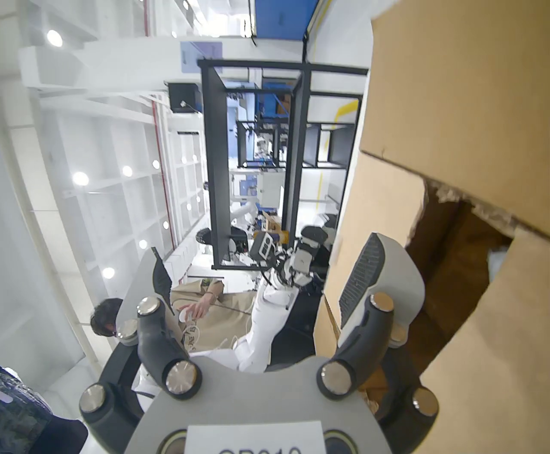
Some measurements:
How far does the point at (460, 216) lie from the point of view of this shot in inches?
10 inches
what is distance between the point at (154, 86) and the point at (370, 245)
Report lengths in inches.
144 inches
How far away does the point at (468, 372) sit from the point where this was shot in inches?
4 inches
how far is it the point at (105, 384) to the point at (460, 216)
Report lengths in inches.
15 inches
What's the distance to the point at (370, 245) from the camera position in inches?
4 inches
